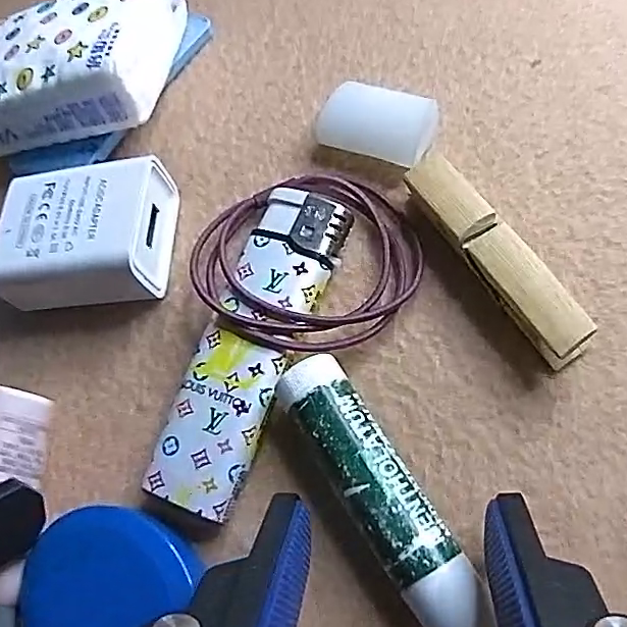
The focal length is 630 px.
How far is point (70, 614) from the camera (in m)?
0.12
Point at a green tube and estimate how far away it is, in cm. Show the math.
Pixel: (381, 478)
Edges: (355, 527), (418, 486)
Size in pixels = sqrt((418 - 355)^2 + (527 - 486)^2) = 75 px
Real size: about 1.5 cm
Depth = focal length * real size / size in pixels = 630 * 1.5 / 75 = 12.6 cm
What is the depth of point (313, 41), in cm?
18.4
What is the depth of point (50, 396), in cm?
15.4
